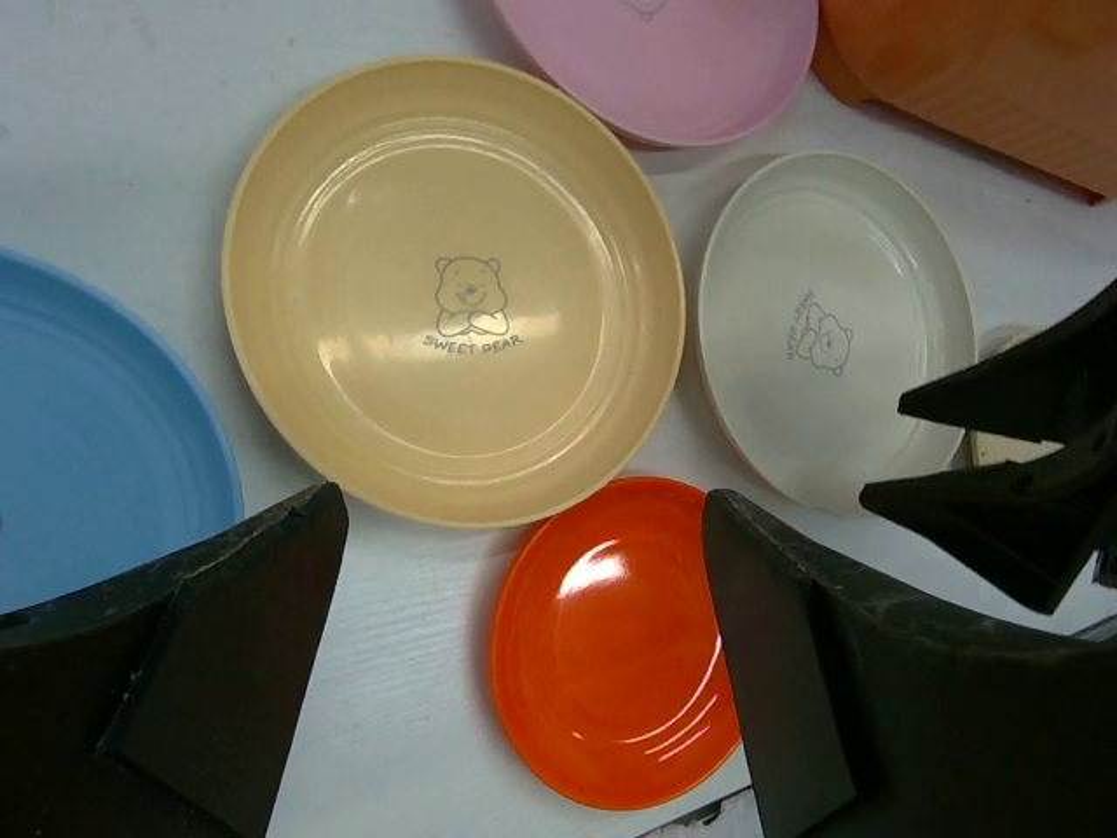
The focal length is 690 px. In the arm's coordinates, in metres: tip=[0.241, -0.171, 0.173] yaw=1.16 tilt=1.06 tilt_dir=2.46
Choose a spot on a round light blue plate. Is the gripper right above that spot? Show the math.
Round light blue plate: at (117, 470)
Where the gripper would land: (391, 504)
Offset right in the picture: about -0.097 m
Offset up in the picture: about 0.012 m
Picture right, in the arm's axes = (cos(yaw), sin(yaw)) = (cos(1.16), sin(1.16)) = (0.399, 0.917)
Picture up, in the arm's axes = (-sin(yaw), cos(yaw)) = (-0.917, 0.399)
Move = offset right * picture right + offset up * picture up = -0.097 * (0.399, 0.917) + 0.012 * (-0.917, 0.399) = (-0.050, -0.084) m
New position = tip + move = (0.241, -0.171) + (-0.050, -0.084) = (0.191, -0.255) m
Distance to move = sqrt((-0.050)^2 + (-0.084)^2) = 0.098 m
Lined up (within 0.02 m)? 0.098 >= 0.02, so no
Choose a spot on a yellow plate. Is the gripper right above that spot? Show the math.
Yellow plate: at (451, 278)
Where the gripper would land: (391, 504)
Offset right in the picture: about 0.026 m
Offset up in the picture: about 0.100 m
Picture right, in the arm's axes = (cos(yaw), sin(yaw)) = (cos(1.16), sin(1.16)) = (0.399, 0.917)
Picture up, in the arm's axes = (-sin(yaw), cos(yaw)) = (-0.917, 0.399)
Move = offset right * picture right + offset up * picture up = 0.026 * (0.399, 0.917) + 0.100 * (-0.917, 0.399) = (-0.081, 0.064) m
New position = tip + move = (0.241, -0.171) + (-0.081, 0.064) = (0.160, -0.107) m
Distance to move = sqrt((-0.081)^2 + 0.064^2) = 0.103 m
Lined up (within 0.02 m)? 0.103 >= 0.02, so no
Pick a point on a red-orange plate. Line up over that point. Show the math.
Red-orange plate: at (611, 680)
Where the gripper would land: (391, 504)
Offset right in the picture: about 0.109 m
Offset up in the picture: about -0.082 m
Picture right, in the arm's axes = (cos(yaw), sin(yaw)) = (cos(1.16), sin(1.16)) = (0.399, 0.917)
Picture up, in the arm's axes = (-sin(yaw), cos(yaw)) = (-0.917, 0.399)
Move = offset right * picture right + offset up * picture up = 0.109 * (0.399, 0.917) + (-0.082) * (-0.917, 0.399) = (0.119, 0.067) m
New position = tip + move = (0.241, -0.171) + (0.119, 0.067) = (0.360, -0.104) m
Distance to move = sqrt(0.119^2 + 0.067^2) = 0.137 m
Lined up before the move (within 0.02 m)? 0.137 >= 0.02, so no
